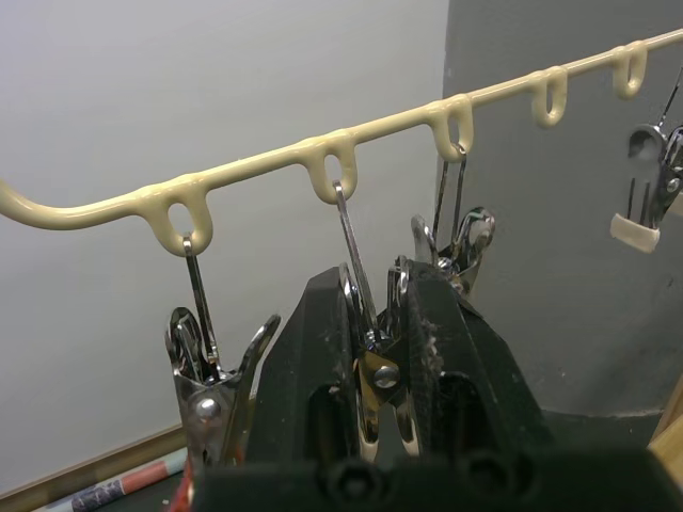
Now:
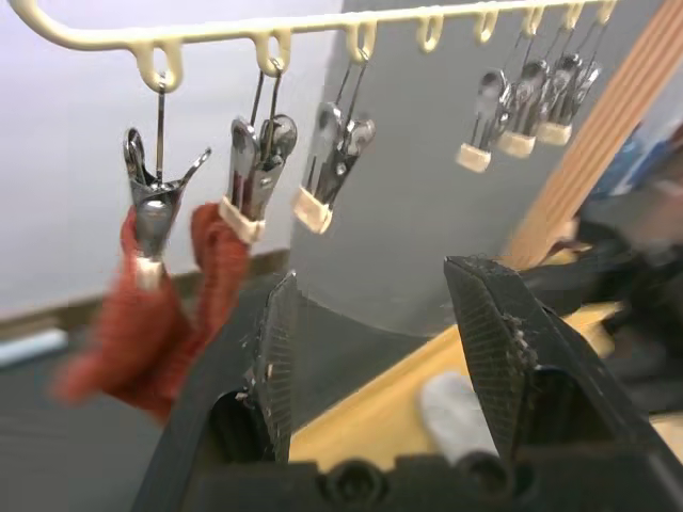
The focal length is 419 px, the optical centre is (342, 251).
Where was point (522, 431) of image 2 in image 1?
on the gripper
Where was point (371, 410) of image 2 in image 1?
out of view
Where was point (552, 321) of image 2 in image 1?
on the gripper
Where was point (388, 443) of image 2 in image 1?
out of view
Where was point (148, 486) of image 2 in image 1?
on the gripper
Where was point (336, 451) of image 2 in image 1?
out of view
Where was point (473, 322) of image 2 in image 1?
on the gripper
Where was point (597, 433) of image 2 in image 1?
on the gripper
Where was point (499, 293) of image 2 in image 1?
on the gripper
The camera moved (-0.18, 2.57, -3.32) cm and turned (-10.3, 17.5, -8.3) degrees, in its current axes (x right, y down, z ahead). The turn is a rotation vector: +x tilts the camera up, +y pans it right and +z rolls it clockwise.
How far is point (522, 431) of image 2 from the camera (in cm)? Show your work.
In image 1: it moves with the camera, so can't triangulate
Estimated depth ≈ 6.9 cm
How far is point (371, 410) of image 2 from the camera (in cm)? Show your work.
In image 1: out of view, so can't triangulate
Estimated depth ≈ 33.8 cm
